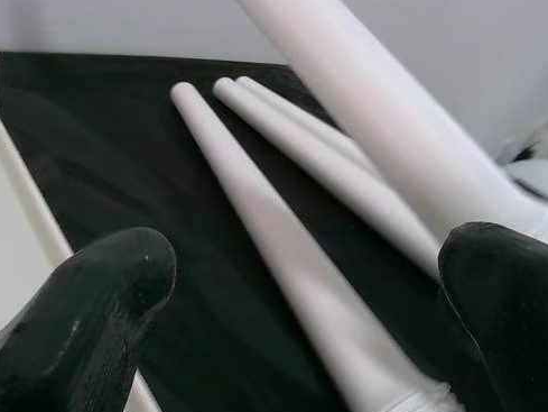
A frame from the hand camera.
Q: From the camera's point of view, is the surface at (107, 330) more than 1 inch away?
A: Yes
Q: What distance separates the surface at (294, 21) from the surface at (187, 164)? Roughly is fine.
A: 7 inches
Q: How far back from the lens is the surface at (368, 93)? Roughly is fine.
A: 8 inches
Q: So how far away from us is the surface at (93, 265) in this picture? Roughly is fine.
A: 3 inches
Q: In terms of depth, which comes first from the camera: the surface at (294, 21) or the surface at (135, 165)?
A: The surface at (294, 21)
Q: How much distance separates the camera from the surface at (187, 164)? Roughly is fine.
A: 14 inches
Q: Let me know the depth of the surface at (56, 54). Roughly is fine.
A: 18 inches
